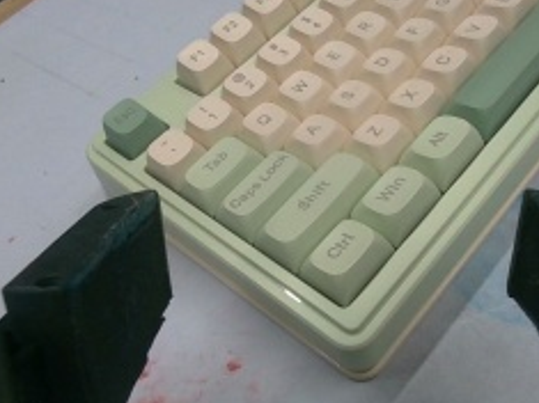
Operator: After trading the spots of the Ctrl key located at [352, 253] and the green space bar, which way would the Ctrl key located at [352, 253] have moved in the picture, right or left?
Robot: Right
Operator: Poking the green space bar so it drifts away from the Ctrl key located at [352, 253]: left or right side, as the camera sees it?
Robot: Left
